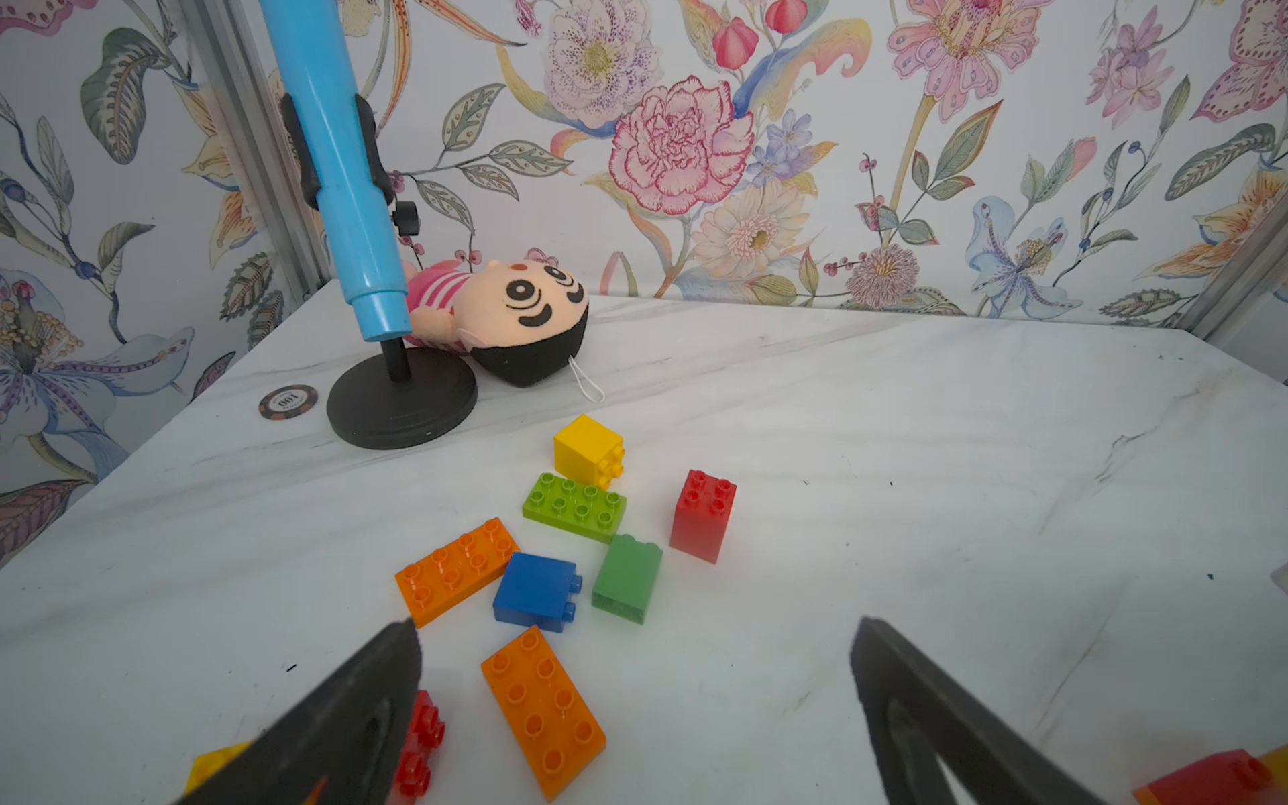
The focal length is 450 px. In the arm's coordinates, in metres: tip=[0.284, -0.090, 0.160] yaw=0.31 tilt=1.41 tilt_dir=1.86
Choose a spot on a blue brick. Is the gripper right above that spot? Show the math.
Blue brick: pixel (539, 585)
Spot straight below the gripper: below the image
Error right in the image ≈ -0.043 m
Error up in the image ≈ 0.096 m
Image right, in the arm's axes = (cos(yaw), sin(yaw)) = (cos(0.31), sin(0.31)) = (0.952, 0.305)
Image up, in the arm's axes = (-sin(yaw), cos(yaw)) = (-0.305, 0.952)
Move = error right × image right + error up × image up = -0.043 × (0.952, 0.305) + 0.096 × (-0.305, 0.952) = (-0.070, 0.078) m
Goal = tip + move = (0.284, -0.090) + (-0.070, 0.078) = (0.214, -0.012) m
Distance to move = √((-0.070)² + 0.078²) = 0.105 m
Lined up (within 0.02 m)? 0.105 ≥ 0.02, so no
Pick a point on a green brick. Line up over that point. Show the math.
Green brick: pixel (565, 504)
Spot straight below the gripper: below the image
Error right in the image ≈ -0.035 m
Error up in the image ≈ 0.151 m
Image right, in the arm's axes = (cos(yaw), sin(yaw)) = (cos(0.31), sin(0.31)) = (0.952, 0.305)
Image up, in the arm's axes = (-sin(yaw), cos(yaw)) = (-0.305, 0.952)
Move = error right × image right + error up × image up = -0.035 × (0.952, 0.305) + 0.151 × (-0.305, 0.952) = (-0.079, 0.133) m
Goal = tip + move = (0.284, -0.090) + (-0.079, 0.133) = (0.205, 0.043) m
Distance to move = √((-0.079)² + 0.133²) = 0.155 m
Lined up already (within 0.02 m)? 0.155 ≥ 0.02, so no
